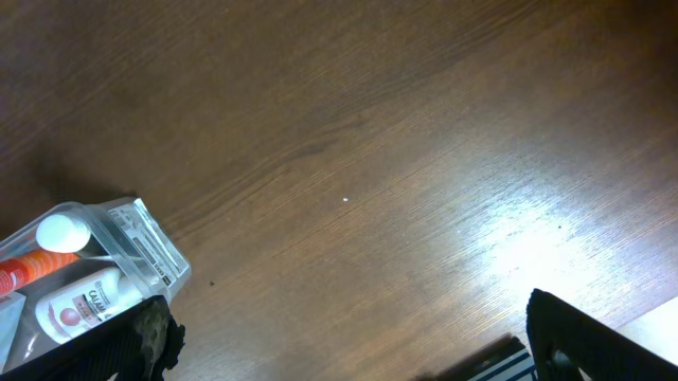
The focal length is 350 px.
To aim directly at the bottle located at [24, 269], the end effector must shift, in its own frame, down.
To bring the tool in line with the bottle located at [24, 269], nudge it left.
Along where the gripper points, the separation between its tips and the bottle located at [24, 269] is 171 millimeters.
